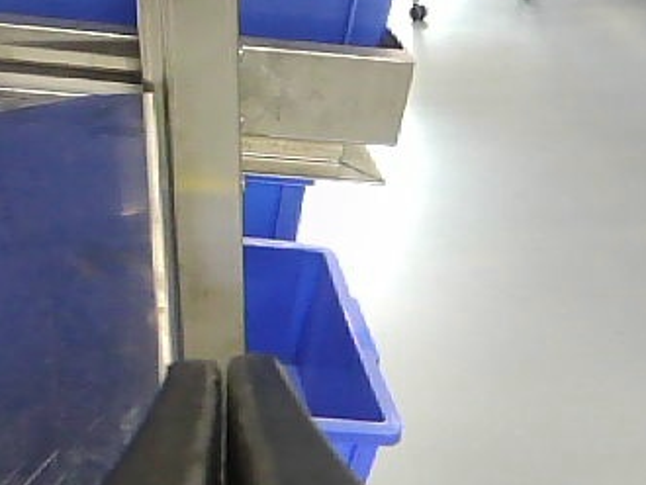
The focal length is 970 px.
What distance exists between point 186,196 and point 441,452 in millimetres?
898

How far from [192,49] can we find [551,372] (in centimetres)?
115.8

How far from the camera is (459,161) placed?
229.2 cm

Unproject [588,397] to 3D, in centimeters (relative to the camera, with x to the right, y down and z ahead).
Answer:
(40.4, 23.9, 157.5)

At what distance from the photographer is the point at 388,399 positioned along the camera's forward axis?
40.46 inches

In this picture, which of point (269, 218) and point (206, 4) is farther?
point (269, 218)

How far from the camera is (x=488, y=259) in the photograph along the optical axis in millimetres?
1921

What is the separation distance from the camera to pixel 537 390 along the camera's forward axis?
1.583 m

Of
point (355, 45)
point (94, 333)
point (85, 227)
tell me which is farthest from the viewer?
point (355, 45)

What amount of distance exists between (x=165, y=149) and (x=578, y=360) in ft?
3.885

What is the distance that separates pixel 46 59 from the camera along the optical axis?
0.637 meters

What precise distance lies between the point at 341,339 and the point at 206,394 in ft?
3.400

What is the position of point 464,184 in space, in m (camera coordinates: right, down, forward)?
(0.312, -0.129, 2.196)

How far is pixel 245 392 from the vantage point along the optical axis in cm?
10.5

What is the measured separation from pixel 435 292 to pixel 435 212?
0.307m

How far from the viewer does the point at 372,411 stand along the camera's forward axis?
1027 millimetres

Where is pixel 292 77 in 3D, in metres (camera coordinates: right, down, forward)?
(-0.021, -0.118, 0.685)

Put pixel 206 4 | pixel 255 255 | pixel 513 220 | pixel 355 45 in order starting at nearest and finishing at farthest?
pixel 206 4
pixel 355 45
pixel 255 255
pixel 513 220

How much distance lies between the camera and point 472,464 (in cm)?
143.3

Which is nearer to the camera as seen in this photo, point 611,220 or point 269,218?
point 269,218

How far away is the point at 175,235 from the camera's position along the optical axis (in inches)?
26.30

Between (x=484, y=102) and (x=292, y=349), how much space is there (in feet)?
4.917

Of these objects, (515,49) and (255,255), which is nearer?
(255,255)
